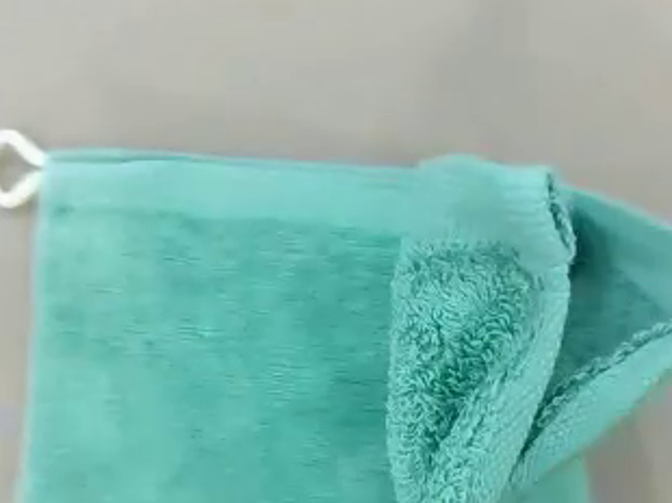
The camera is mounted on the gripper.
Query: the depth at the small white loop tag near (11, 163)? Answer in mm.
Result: 292 mm
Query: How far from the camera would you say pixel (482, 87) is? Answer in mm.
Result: 283 mm
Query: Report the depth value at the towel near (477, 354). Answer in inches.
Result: 5.2 in
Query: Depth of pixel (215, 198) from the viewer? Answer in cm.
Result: 28.3 cm
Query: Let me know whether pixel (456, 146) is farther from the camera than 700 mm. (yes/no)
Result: No
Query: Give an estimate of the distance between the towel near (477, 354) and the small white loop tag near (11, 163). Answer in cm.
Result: 22.8 cm
